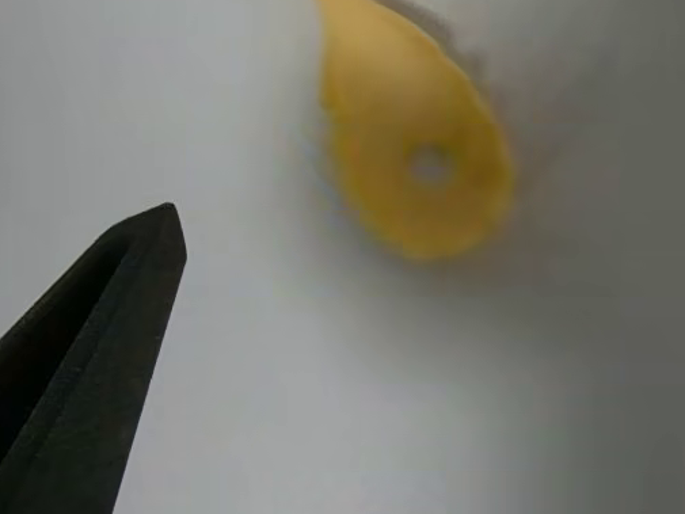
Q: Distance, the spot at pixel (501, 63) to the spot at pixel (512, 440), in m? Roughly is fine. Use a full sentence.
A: The distance separating the spot at pixel (501, 63) and the spot at pixel (512, 440) is roughly 0.09 m.
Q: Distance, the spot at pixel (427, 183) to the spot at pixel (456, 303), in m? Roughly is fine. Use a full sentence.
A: The distance separating the spot at pixel (427, 183) and the spot at pixel (456, 303) is roughly 0.03 m.
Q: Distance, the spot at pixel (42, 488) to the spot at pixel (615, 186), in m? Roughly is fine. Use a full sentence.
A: The distance separating the spot at pixel (42, 488) and the spot at pixel (615, 186) is roughly 0.15 m.
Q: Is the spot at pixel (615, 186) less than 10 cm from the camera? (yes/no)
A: no
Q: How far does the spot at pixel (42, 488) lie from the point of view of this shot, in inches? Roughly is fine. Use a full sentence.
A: From the lens, the spot at pixel (42, 488) is about 3 in away.
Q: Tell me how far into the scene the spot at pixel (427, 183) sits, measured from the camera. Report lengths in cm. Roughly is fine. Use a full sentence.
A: The z-distance from the camera to the spot at pixel (427, 183) is 20 cm.
